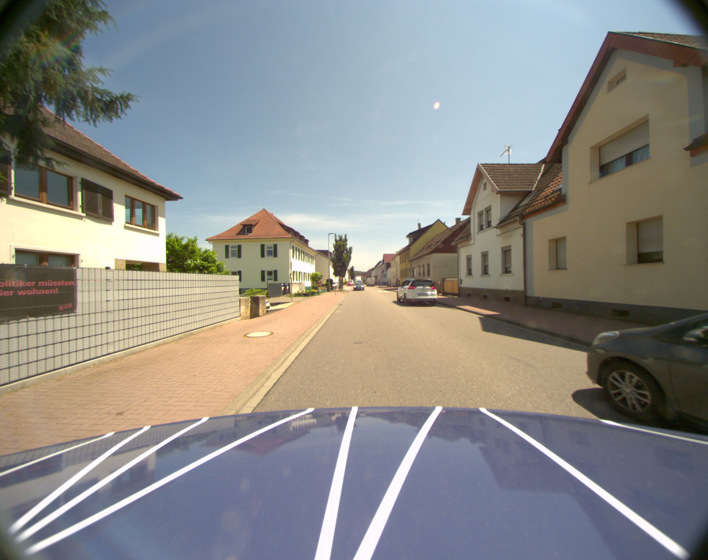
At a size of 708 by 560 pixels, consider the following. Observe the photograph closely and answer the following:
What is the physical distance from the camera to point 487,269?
55.6 ft

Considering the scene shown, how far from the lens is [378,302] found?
18449 millimetres

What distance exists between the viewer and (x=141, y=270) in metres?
12.1

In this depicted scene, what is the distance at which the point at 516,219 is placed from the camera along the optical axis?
1280 cm

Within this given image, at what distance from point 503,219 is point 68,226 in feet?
63.7

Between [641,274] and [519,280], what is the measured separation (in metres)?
5.73

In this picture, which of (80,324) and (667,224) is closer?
(80,324)

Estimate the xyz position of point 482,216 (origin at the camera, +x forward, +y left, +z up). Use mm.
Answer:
(17332, -8840, 4591)

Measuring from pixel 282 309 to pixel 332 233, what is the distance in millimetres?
20906

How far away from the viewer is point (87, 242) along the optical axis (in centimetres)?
901

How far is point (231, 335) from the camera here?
24.7 feet

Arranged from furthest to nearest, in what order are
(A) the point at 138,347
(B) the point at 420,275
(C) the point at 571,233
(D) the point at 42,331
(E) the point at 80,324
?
1. (B) the point at 420,275
2. (C) the point at 571,233
3. (A) the point at 138,347
4. (E) the point at 80,324
5. (D) the point at 42,331

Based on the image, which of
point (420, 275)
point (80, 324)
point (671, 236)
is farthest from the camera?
point (420, 275)

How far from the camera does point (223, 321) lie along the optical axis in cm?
870

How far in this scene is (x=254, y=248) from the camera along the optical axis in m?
34.6

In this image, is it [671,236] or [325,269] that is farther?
[325,269]

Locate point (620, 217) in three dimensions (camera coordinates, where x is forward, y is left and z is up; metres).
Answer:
(7.83, -8.35, 2.05)

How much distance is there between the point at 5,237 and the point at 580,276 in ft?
60.3

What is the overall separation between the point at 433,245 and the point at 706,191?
82.0ft

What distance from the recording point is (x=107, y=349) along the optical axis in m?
4.72

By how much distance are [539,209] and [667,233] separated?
504 centimetres

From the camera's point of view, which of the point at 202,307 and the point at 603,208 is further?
the point at 603,208

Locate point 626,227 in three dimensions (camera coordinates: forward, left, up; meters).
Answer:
(7.68, -8.38, 1.69)
